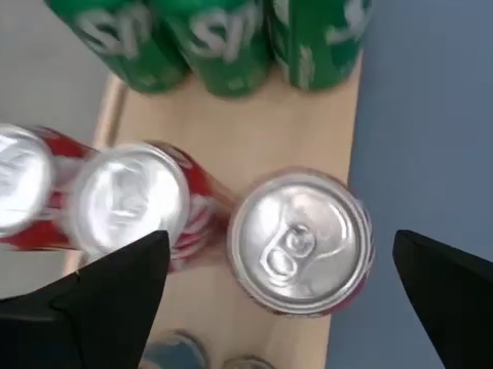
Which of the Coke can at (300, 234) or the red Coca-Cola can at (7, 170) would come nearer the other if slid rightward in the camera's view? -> the red Coca-Cola can
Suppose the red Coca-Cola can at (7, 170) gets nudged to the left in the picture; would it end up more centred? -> no
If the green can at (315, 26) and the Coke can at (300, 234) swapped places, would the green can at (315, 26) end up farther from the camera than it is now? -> no
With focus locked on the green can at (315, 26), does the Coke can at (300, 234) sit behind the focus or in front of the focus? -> in front of the focus
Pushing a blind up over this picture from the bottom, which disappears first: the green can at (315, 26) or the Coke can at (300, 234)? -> the Coke can
